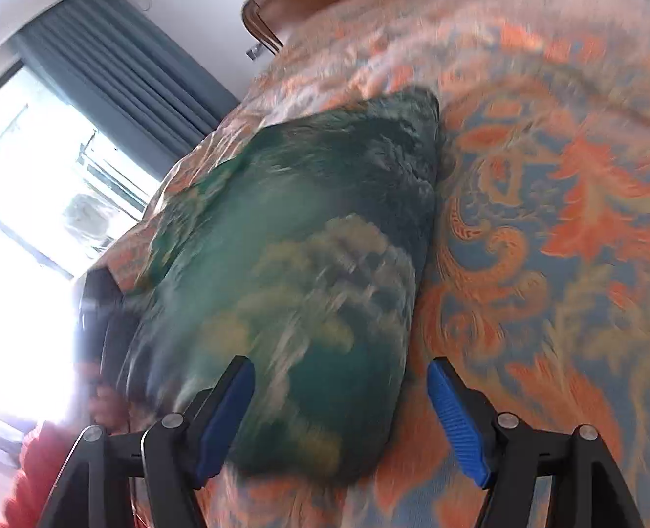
Between the point at <435, 469> and the point at <279, 510>, the greater distance from the camera belongs to the point at <279, 510>.
A string stretched from the point at <371, 404> to the point at <269, 107> would measure 90.3 centimetres.
A string stretched from the point at <279, 510> to the point at <205, 85> would measure 247.8 centimetres.
